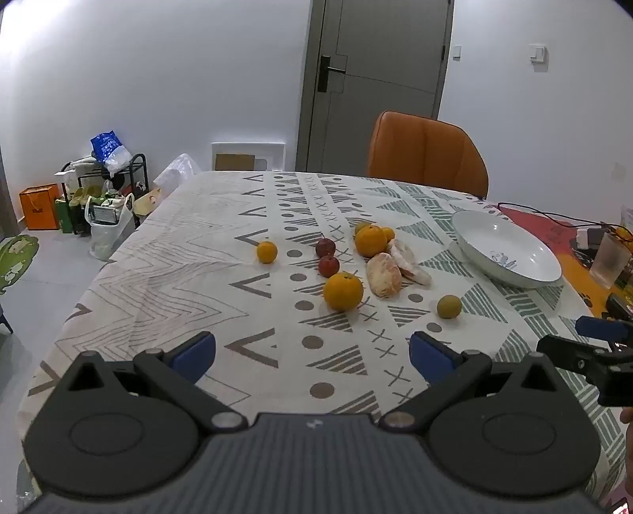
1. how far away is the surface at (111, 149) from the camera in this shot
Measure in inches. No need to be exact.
56 inches
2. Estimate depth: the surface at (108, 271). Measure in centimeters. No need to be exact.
29 centimeters
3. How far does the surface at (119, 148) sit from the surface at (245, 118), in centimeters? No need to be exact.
86 centimeters
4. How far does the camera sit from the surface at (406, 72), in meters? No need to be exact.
1.51 meters
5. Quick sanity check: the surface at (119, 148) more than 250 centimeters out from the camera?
No
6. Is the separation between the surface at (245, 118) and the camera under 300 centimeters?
Yes
